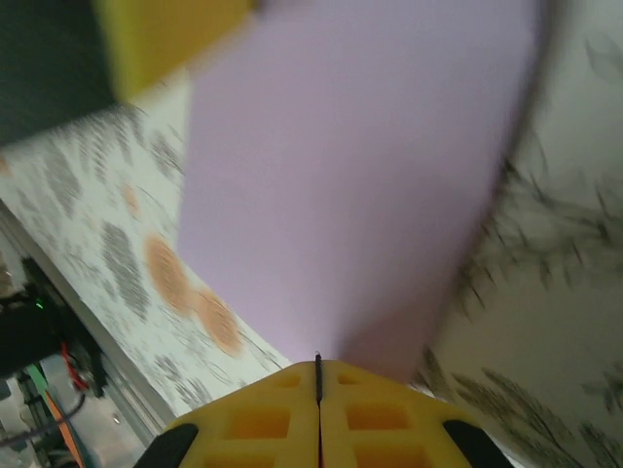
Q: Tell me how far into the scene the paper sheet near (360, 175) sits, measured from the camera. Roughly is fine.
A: around 7 cm
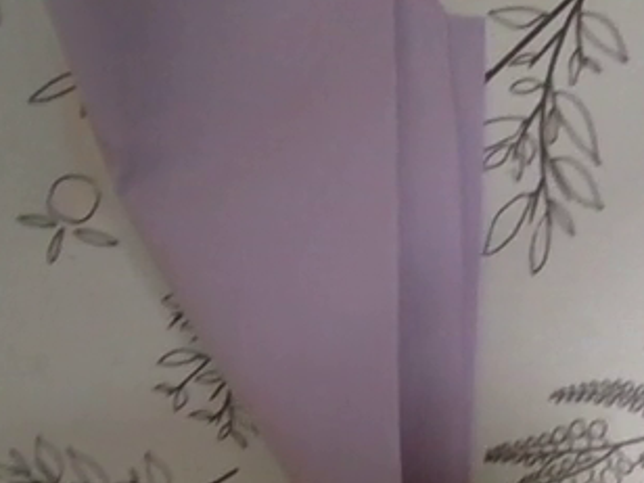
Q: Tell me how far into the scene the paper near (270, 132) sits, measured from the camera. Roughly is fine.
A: around 9 cm
